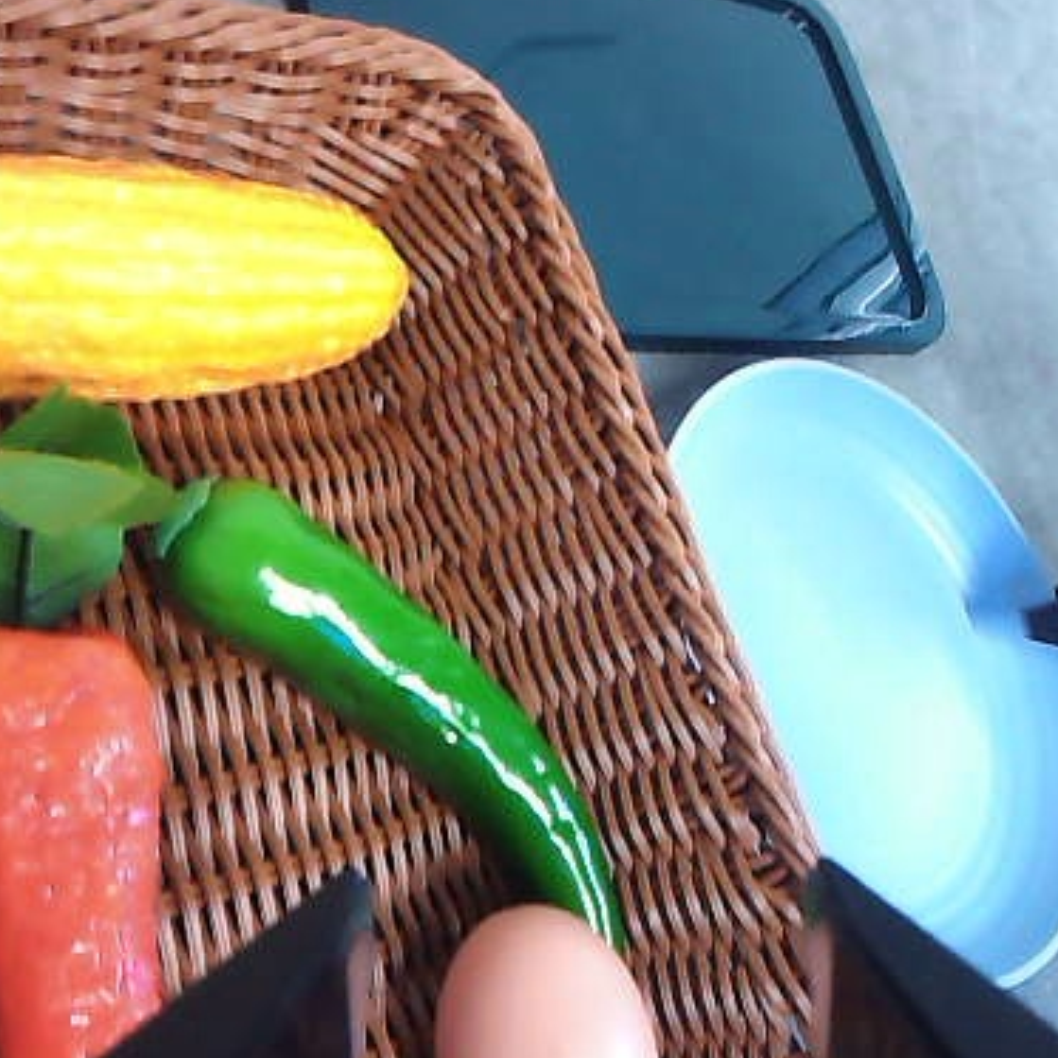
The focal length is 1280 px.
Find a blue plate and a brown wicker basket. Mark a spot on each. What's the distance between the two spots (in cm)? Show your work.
Blue plate: at (875, 574), depth ≈ 44.9 cm
Brown wicker basket: at (486, 449), depth ≈ 32.0 cm
Gap across the image ≈ 12.7 cm
Depth gap = 44.9 − 32.0 = 12.9 cm
Straight-line distance = √(gap across the image² + depth gap²) = √(12.7² + 12.9²) = 18.1 cm
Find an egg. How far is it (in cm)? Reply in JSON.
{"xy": [548, 1050], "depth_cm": 24.8}
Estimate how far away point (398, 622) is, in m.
0.269
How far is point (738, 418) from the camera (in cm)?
42.0
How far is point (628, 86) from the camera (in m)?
0.455
